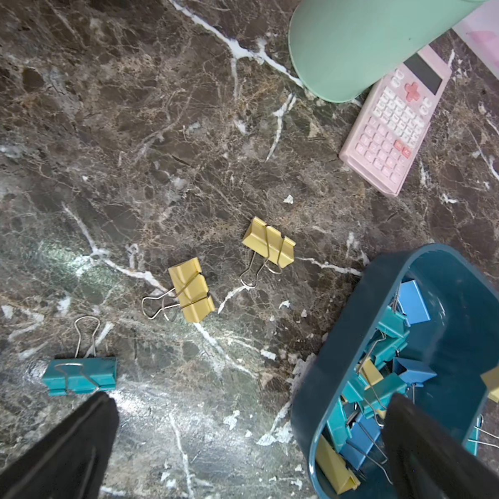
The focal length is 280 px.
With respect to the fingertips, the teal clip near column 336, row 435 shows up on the right side of the frame.
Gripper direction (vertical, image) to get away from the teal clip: up.
